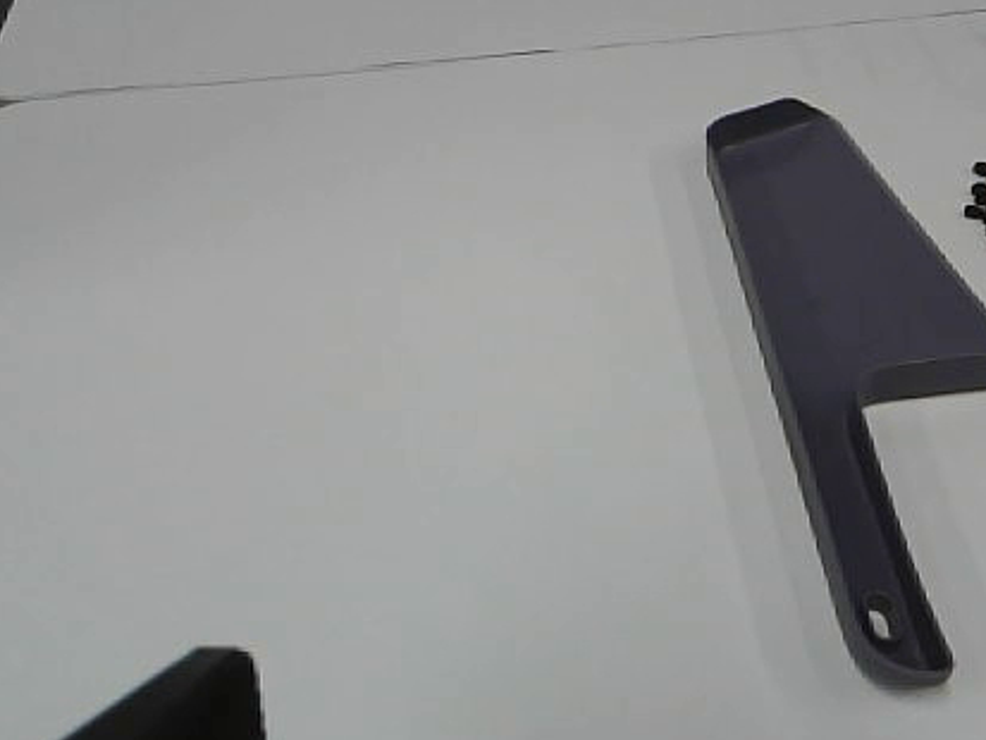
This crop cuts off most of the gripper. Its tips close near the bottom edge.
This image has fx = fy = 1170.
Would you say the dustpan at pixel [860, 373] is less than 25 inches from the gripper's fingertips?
yes

